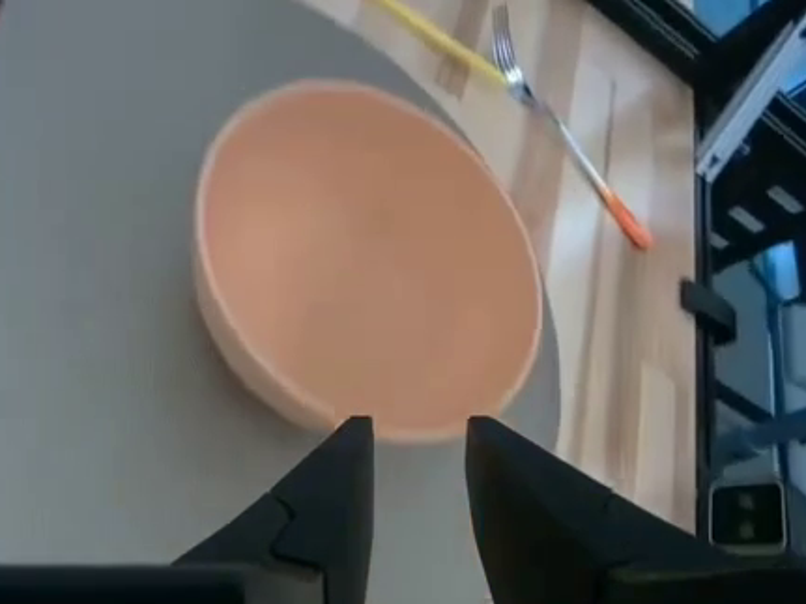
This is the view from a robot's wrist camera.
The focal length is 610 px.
Give the lateral move that would center the gripper on the bowl seen at <365, 244>.
Answer: Left 1.3 cm.
In gripper-forward terms, how far away is the bowl seen at <365, 244> from the tips?
A) 19.7 cm
B) 28.5 cm
Answer: A
